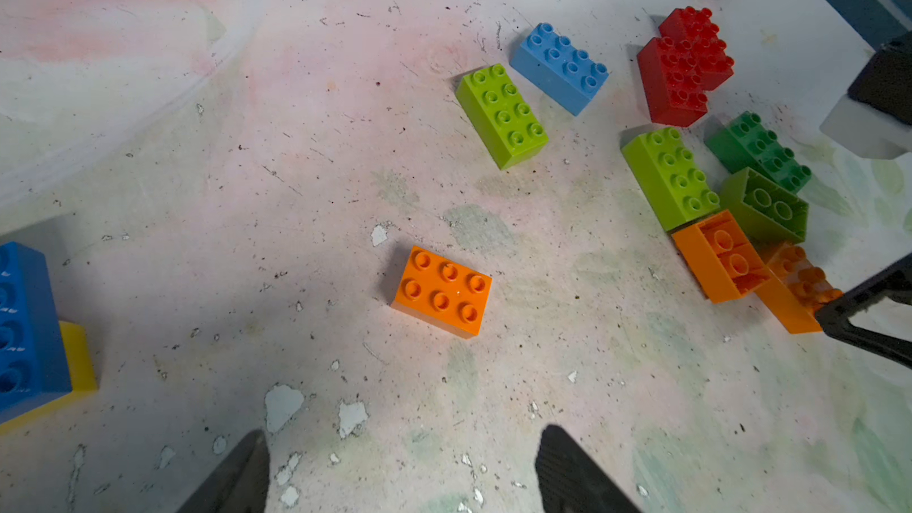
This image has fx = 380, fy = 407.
Question: How long is a straight line from the fingertips to the lone orange brick at [443, 290], in centimetres? Just the number.
Answer: 11.0

